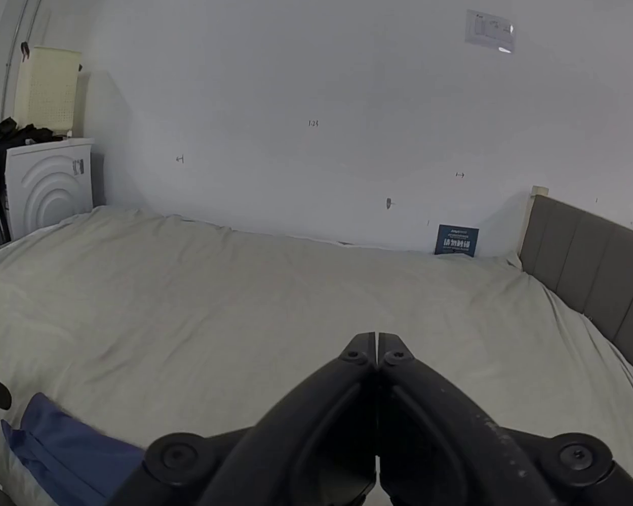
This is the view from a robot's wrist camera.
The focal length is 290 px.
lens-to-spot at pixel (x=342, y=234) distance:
1.20 metres
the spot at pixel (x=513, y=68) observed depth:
0.79 metres
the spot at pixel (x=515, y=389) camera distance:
0.41 metres
